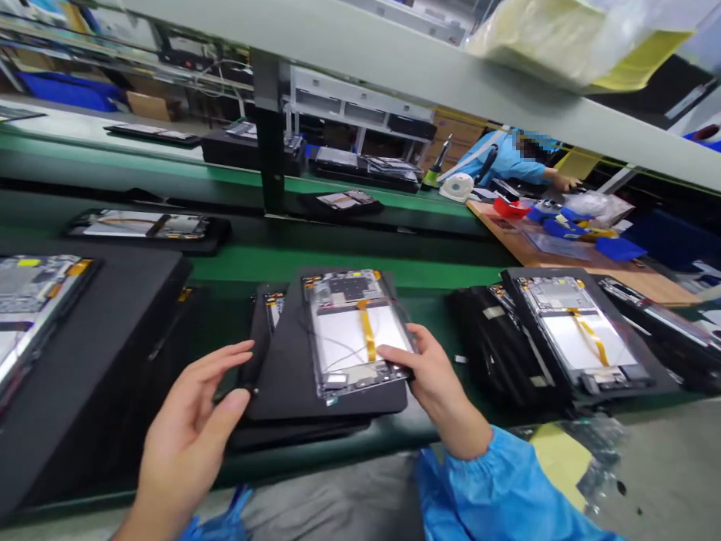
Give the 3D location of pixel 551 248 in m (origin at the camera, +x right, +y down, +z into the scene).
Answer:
(0.695, -0.105, 0.777)

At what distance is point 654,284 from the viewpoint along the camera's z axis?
71.6cm

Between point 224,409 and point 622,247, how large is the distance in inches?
53.19

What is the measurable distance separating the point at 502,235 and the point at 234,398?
94.8 cm

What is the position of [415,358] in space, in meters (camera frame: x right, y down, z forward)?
(0.064, 0.132, 0.270)

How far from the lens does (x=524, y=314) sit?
0.338m

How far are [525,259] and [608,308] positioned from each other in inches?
16.56

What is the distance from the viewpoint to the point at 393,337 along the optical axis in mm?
304

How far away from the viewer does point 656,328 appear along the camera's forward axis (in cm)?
33.2

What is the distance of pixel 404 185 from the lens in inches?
40.14

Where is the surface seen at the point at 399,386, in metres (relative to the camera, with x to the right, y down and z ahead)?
(0.045, 0.172, 0.271)

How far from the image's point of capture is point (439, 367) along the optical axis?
0.842 feet

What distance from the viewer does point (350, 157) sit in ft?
3.402

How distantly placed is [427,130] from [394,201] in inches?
91.43

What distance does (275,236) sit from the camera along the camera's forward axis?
653 millimetres

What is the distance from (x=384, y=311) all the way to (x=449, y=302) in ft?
0.828

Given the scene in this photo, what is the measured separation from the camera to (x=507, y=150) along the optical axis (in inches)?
45.78
